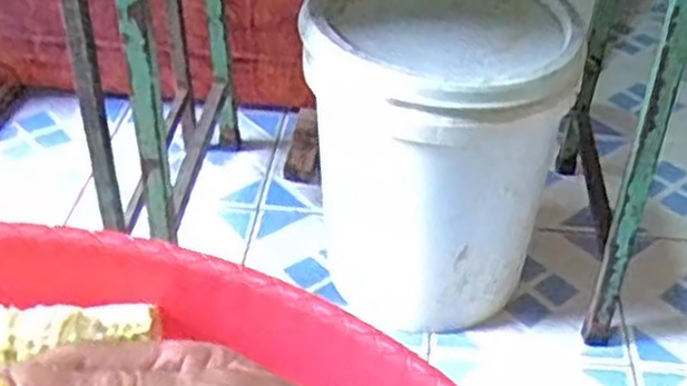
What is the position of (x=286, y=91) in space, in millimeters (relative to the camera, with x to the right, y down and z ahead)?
(-87, -157, 1348)

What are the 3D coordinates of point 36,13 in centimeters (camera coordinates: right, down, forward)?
(-46.0, -26.9, 135.7)

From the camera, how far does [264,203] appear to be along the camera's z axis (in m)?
1.215

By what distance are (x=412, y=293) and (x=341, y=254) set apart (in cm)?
11.0

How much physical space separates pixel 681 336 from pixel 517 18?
17.32 inches

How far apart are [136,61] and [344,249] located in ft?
1.101

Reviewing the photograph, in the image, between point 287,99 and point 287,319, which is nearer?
point 287,319

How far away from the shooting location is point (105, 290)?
40.3 centimetres

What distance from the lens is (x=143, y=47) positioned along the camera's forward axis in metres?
0.853

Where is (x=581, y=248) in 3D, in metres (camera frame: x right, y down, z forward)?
(0.330, 0.077, 1.149)

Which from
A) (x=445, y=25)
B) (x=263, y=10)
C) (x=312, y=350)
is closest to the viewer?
(x=312, y=350)

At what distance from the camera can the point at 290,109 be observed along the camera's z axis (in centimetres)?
134.6

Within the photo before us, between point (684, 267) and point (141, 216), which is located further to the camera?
point (684, 267)

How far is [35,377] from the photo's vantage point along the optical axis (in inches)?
9.21

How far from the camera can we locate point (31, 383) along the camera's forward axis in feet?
0.765

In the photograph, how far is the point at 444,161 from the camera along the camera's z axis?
85.0cm

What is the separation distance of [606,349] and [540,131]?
308 mm

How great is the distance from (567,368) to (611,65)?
705mm

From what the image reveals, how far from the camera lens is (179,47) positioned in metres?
1.217

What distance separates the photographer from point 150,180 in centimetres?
92.6

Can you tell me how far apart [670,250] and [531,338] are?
0.879ft

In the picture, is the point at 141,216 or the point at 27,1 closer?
the point at 141,216

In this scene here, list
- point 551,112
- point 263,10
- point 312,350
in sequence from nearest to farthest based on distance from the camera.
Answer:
1. point 312,350
2. point 551,112
3. point 263,10
